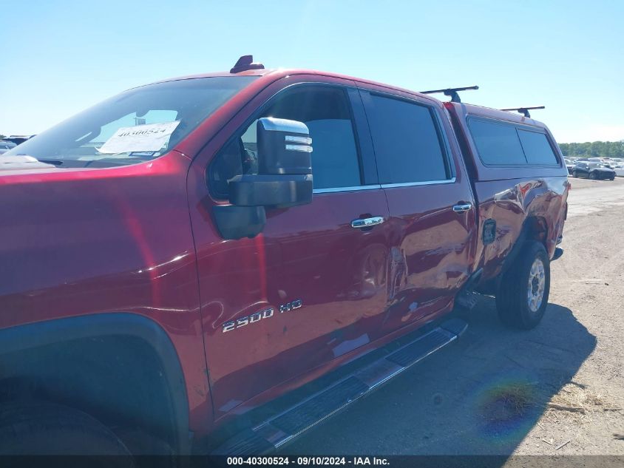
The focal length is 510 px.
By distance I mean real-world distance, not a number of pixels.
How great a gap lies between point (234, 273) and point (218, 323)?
0.70 ft

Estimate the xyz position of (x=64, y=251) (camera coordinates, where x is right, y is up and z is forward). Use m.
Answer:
(-0.78, -0.06, 1.61)

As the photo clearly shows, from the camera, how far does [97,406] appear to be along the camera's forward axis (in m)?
1.99

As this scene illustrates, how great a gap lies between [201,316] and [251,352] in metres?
0.36

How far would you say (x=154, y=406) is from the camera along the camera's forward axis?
1987 millimetres

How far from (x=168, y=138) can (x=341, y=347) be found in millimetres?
1467

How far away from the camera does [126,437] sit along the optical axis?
2033 mm

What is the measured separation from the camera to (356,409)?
3645 millimetres

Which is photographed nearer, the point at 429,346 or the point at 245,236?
the point at 245,236

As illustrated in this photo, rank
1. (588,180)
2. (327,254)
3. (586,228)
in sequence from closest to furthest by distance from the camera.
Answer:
1. (327,254)
2. (586,228)
3. (588,180)

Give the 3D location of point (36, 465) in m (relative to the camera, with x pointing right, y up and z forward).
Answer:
(-0.86, -0.73, 1.60)

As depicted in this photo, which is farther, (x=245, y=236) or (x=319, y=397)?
(x=319, y=397)

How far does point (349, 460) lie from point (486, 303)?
383cm

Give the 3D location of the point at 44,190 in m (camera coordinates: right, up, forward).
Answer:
(-0.86, 0.14, 1.65)

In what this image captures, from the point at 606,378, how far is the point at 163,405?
12.1ft

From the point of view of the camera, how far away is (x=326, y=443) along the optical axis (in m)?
3.17

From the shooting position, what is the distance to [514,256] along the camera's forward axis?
16.8 ft

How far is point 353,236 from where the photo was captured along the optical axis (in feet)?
9.16

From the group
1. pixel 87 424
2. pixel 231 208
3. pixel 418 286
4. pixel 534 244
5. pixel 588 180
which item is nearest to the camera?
pixel 87 424

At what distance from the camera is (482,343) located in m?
4.91

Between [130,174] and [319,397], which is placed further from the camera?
[319,397]

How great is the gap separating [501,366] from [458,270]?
39.2 inches

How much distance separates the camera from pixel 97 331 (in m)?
1.68
